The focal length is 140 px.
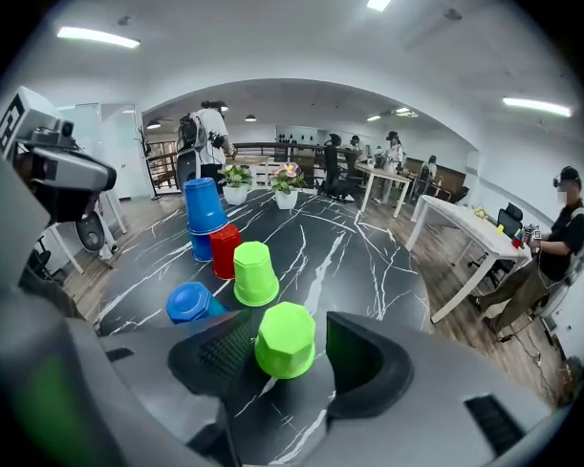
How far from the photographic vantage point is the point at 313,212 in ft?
1.61

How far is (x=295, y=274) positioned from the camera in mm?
256

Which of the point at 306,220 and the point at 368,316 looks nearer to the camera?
the point at 368,316

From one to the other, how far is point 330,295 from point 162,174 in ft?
14.79

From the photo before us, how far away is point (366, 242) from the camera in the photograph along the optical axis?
36.1cm

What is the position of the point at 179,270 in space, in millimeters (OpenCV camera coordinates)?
(-221, 71, 235)

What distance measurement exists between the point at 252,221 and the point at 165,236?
254 mm

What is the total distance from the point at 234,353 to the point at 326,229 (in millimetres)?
367

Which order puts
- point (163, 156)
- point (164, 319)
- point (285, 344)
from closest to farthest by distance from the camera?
point (285, 344) → point (164, 319) → point (163, 156)

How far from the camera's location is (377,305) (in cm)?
20.6

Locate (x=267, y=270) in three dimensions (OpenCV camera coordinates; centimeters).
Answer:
(-3.3, 4.9, 18.5)

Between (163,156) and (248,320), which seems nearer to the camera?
(248,320)

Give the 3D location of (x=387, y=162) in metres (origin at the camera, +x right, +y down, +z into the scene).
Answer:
(1.965, -1.472, 2.532)

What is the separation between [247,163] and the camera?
1.62 meters

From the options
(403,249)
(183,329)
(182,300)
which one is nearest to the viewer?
(183,329)

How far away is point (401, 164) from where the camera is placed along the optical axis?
2.47 meters

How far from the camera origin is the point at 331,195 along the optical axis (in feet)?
7.32

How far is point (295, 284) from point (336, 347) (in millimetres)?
169

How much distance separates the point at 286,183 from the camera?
425mm

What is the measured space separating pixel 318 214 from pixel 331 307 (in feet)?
1.09

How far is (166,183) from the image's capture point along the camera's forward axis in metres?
2.97

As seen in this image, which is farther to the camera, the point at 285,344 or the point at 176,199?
the point at 176,199

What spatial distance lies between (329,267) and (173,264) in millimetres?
322
